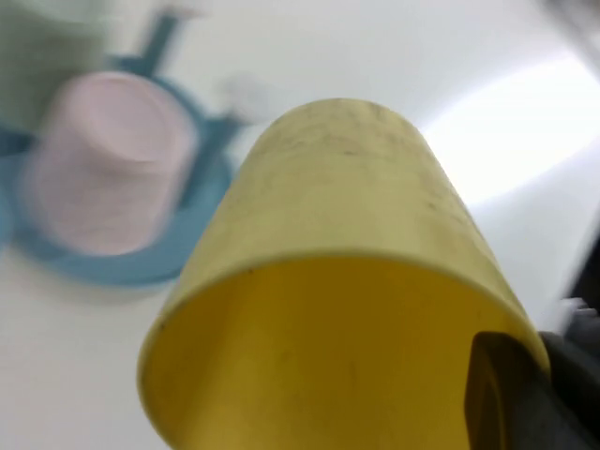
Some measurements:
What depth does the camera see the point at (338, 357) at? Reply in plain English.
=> From where the picture was taken, the point at (338, 357) is about 15.5cm away.
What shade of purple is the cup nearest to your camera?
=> It's yellow, not purple.
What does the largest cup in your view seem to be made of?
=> Plastic
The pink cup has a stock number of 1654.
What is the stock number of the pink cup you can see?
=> The pink cup's stock number is 1654.
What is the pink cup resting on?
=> The pink cup is on a blue saucer.
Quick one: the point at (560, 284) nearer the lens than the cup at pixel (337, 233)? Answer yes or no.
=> No
